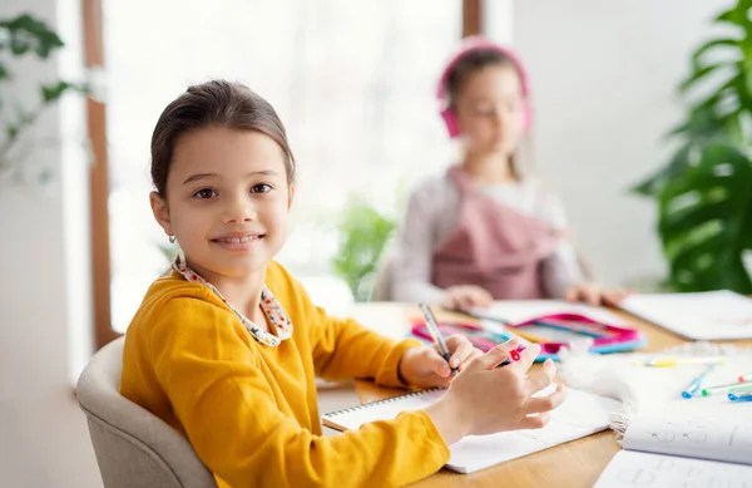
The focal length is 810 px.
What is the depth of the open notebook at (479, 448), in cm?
91.3
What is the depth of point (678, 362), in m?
1.157
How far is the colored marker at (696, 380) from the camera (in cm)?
101.5
